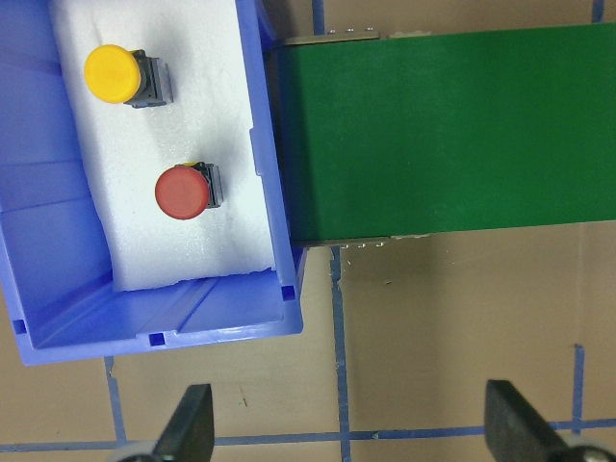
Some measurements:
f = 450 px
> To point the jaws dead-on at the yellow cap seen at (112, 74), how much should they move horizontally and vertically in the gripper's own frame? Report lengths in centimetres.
Roughly 14.8 centimetres left and 14.7 centimetres up.
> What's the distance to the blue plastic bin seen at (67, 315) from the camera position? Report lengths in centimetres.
Roughly 34.8 centimetres from the viewpoint.
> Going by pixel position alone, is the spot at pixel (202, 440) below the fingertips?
Yes.
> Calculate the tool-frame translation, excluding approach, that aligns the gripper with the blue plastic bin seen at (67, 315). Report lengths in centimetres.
Move the gripper 20.3 centimetres left and 2.8 centimetres down.
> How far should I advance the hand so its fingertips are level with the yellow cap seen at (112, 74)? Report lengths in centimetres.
15.7 centimetres ahead.
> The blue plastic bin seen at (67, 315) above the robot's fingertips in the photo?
Yes.
